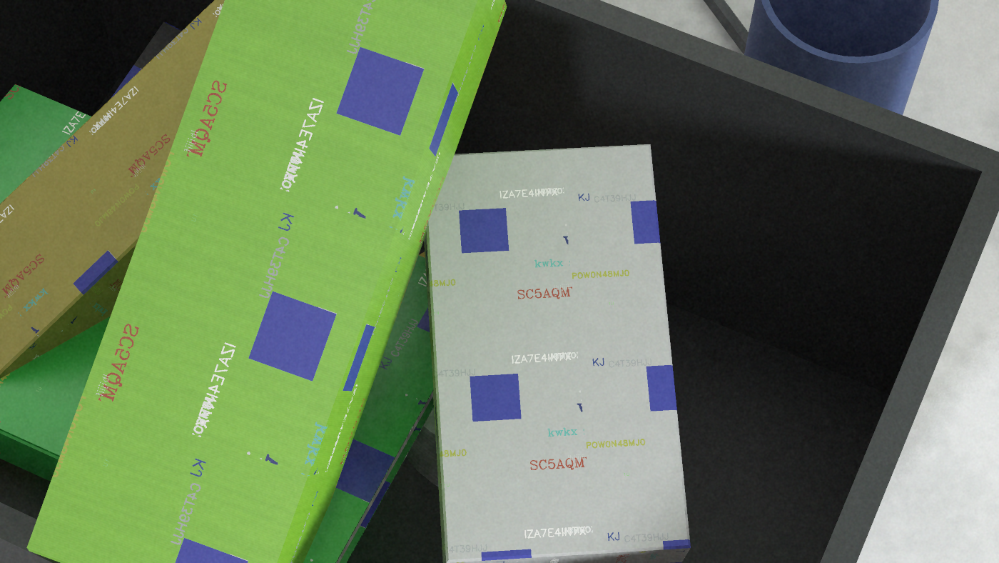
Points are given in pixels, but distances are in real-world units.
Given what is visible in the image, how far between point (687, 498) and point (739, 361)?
0.214 feet

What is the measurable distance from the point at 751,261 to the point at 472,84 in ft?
0.587

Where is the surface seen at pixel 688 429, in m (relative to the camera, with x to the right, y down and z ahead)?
(0.076, 0.059, 0.790)

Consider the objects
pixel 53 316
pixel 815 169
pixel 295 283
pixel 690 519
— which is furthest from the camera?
pixel 690 519

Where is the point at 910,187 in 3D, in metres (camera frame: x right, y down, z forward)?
(0.141, -0.032, 0.679)

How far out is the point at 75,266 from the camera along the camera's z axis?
65.6 centimetres

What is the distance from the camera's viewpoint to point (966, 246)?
2.098 ft

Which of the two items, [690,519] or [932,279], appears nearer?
[932,279]

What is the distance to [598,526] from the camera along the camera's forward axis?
0.608m

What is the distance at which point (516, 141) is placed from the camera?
76.7 cm

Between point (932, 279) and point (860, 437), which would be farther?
point (860, 437)

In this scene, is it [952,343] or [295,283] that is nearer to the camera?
[295,283]

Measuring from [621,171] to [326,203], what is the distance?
116mm

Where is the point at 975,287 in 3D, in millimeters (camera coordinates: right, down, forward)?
(200, 3, 827)

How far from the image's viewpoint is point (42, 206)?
26.22 inches

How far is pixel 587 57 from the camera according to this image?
2.298 feet

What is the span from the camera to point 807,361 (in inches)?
31.73

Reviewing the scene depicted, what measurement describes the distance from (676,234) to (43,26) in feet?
0.869

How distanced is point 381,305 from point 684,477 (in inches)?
8.80

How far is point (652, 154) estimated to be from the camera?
2.404ft

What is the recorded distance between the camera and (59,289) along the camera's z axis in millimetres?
655

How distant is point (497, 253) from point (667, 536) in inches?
4.17

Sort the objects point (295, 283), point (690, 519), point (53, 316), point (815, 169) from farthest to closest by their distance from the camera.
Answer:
point (690, 519), point (815, 169), point (53, 316), point (295, 283)
